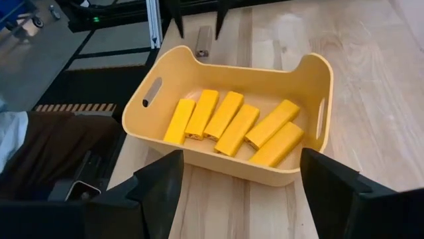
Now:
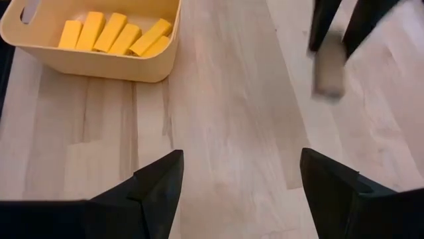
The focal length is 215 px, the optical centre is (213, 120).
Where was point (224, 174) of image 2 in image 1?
out of view
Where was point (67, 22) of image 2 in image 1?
[180, 101]
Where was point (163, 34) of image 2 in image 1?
[290, 119]
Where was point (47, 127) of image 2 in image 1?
hidden
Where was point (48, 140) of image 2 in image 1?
out of view
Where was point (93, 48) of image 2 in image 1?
[203, 133]
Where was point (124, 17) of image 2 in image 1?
[241, 97]
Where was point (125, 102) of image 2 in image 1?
[234, 208]
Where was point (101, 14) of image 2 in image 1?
[216, 92]
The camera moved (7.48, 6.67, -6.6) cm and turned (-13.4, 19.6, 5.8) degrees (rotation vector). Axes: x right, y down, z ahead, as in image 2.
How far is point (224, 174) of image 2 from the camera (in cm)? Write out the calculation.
Match in image 1: out of view, so can't triangulate
Depth ≈ 27.9 cm
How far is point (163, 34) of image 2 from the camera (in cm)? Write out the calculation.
Match in image 1: (290, 119)
Lens distortion: small
Corrected for the turn = (290, 119) rotated by (13.4, -19.6, -5.8) degrees = (211, 65)
Parallax in x = 211 − 163 = 48 px
Pixels from centre = 211 − 213 = -2 px
Depth = (focal length × move right − pixels from centre × move ahead) / parallax = (215 × 7.48 − (-2) × (-6.6)) / 48 = (1608.2 − 13.2) / 48 = 1595 / 48 = 33.2 cm
